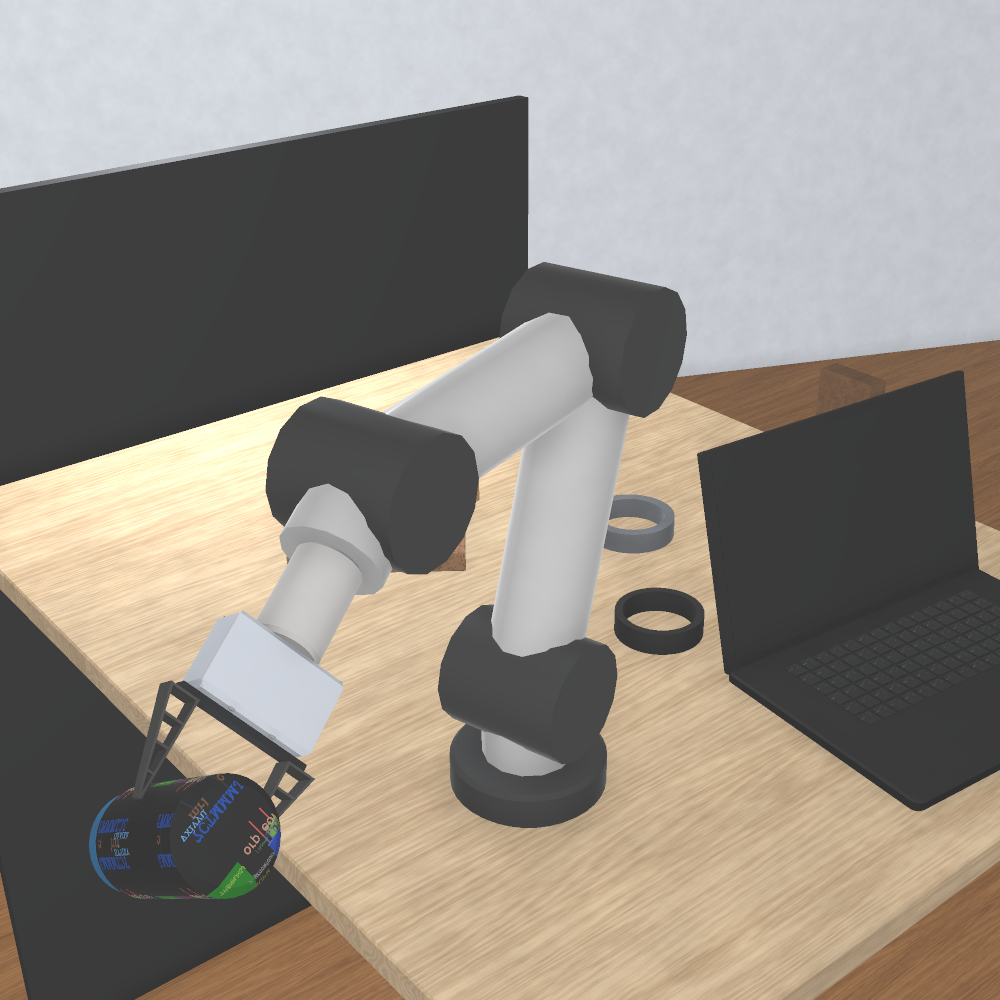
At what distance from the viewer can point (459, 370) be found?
1.07 meters

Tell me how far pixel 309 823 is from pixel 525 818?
18.3 cm

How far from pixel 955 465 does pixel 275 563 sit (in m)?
0.75

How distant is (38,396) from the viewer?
177.6 cm

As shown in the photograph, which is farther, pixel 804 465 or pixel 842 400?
pixel 842 400

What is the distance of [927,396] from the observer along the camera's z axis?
4.869 feet

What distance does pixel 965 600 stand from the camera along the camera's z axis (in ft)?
4.92

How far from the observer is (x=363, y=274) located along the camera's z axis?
2024 mm

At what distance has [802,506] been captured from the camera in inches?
55.51

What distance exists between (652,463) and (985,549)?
16.61 inches

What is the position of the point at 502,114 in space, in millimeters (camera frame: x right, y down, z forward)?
(4, -558, 2081)

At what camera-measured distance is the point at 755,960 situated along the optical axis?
107.2cm

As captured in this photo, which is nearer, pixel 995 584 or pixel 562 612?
pixel 562 612

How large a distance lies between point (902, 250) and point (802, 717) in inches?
135.59

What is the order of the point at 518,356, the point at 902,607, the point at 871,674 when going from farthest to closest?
the point at 902,607
the point at 871,674
the point at 518,356

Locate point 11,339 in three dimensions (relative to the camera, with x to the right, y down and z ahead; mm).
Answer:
(-587, -193, 1728)

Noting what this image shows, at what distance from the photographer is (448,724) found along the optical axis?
4.388 feet
